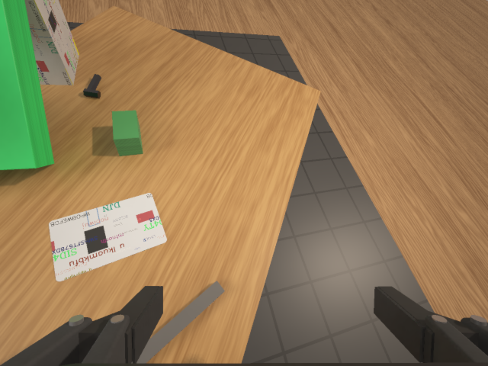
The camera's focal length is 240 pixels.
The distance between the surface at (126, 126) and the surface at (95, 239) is 11 cm.
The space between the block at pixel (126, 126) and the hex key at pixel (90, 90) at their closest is 5 cm.
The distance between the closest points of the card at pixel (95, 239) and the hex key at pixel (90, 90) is 14 cm.
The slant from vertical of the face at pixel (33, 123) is 0 deg.
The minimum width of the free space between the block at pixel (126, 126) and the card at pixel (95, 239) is 5 cm.
